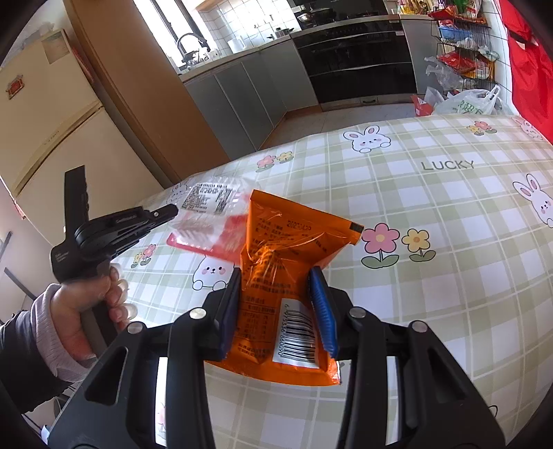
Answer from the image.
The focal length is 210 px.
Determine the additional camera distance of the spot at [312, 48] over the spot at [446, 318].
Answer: 1157 mm.
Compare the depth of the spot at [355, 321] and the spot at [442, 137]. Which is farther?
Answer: The spot at [442, 137].
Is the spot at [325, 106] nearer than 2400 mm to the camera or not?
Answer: Yes.
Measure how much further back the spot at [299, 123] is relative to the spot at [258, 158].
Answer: 1259 mm.
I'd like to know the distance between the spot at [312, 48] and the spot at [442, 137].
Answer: 1614 mm.
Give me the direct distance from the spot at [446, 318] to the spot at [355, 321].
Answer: 127 mm.
